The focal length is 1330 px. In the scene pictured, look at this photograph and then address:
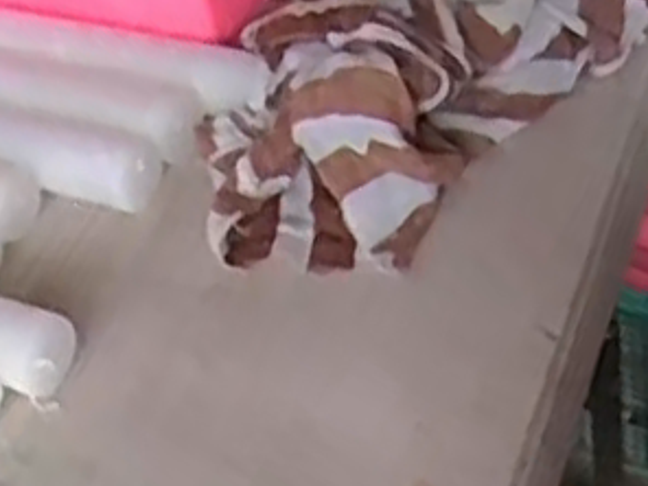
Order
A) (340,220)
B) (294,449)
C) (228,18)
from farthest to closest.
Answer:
1. (228,18)
2. (340,220)
3. (294,449)

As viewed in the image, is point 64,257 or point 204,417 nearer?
point 204,417

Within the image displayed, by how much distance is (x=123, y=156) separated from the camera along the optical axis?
517 mm

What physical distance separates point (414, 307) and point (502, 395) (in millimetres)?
48

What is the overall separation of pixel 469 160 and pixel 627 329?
0.576m

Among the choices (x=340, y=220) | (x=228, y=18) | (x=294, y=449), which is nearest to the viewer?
(x=294, y=449)

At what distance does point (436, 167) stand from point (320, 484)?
0.397 feet

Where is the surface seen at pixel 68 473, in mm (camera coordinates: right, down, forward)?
(-84, 77, 449)

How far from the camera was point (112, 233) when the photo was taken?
0.512 meters

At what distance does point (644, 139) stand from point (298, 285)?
15.4 centimetres

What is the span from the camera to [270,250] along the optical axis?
493 millimetres

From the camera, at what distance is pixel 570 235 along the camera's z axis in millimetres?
486

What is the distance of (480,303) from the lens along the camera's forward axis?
464 millimetres

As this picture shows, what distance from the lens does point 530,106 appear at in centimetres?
51.5

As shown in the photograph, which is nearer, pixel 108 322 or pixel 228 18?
pixel 108 322

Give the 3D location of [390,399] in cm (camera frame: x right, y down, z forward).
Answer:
(2.2, 5.2, 44.6)

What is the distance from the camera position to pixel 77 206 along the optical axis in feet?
1.718

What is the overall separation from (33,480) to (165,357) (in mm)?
60

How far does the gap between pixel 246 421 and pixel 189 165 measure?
122mm

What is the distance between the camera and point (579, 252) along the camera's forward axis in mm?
482

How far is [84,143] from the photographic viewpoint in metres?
0.524

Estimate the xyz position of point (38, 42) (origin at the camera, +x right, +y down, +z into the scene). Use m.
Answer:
(-0.122, -0.086, 0.575)
